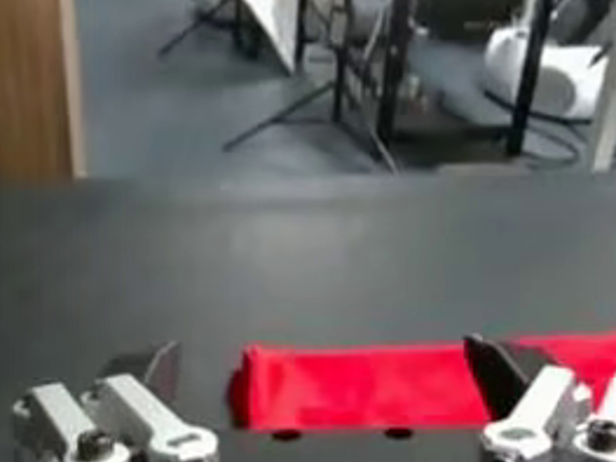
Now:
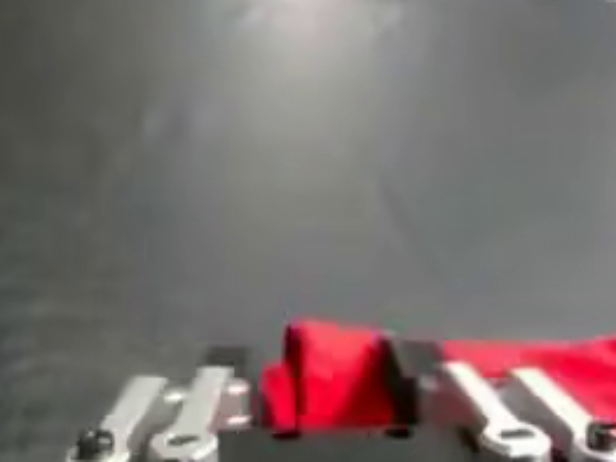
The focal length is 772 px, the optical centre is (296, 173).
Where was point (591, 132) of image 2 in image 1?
[541, 321]
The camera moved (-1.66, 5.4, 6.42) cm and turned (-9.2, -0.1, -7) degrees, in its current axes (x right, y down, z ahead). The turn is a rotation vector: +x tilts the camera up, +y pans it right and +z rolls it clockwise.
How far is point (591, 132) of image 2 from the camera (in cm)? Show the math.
Match in image 1: (541, 321)
Lens distortion: small
Corrected for the turn = (541, 321) rotated by (9.2, 0.1, 7) degrees = (525, 224)
Disparity in y = 224 − 132 = 92 px
Pixels from centre = 224 − 173 = 51 px
Depth = (focal length × move down − pixels from centre × move ahead) ÷ disparity = (772 × 5.4 − 51 × 6.42) ÷ 92 = (4168.8 − 327.42) ÷ 92 = 3841.38 ÷ 92 = 41.8 cm
